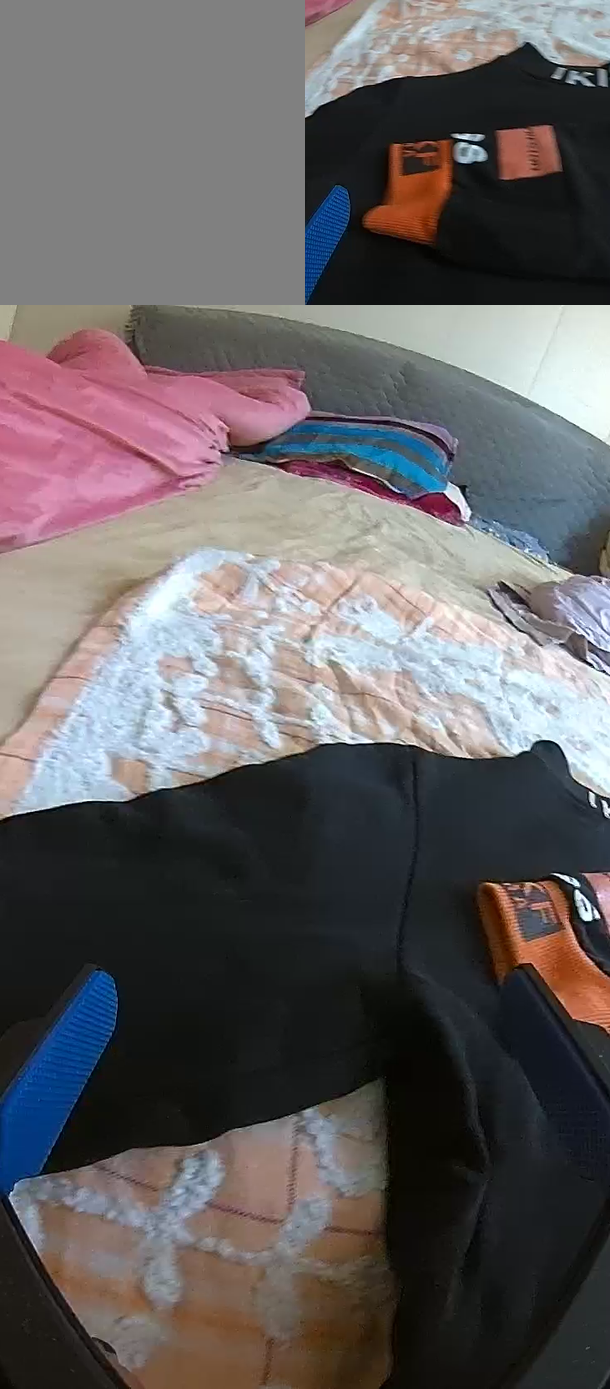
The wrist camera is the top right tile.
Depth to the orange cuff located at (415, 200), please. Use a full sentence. From where the picture was taken, the orange cuff located at (415, 200) is about 9.1 inches away.
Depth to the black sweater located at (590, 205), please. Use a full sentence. From where the picture was taken, the black sweater located at (590, 205) is about 7.7 inches away.
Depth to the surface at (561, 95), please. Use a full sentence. From where the picture was taken, the surface at (561, 95) is about 10.8 inches away.
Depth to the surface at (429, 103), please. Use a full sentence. From where the picture was taken, the surface at (429, 103) is about 11.9 inches away.
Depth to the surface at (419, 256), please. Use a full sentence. From where the picture was taken, the surface at (419, 256) is about 8.2 inches away.
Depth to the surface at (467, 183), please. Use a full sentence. From where the picture was taken, the surface at (467, 183) is about 9.4 inches away.
